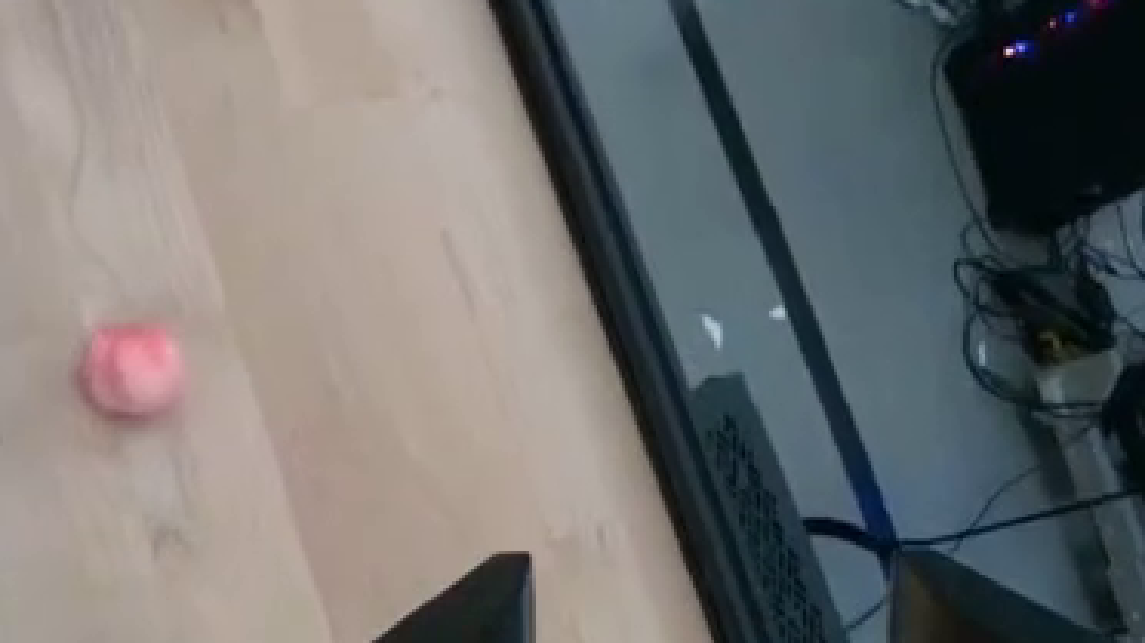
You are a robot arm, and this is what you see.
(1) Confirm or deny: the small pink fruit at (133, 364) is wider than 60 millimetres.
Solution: No.
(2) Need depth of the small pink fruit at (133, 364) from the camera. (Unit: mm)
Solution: Approx. 303 millimetres.
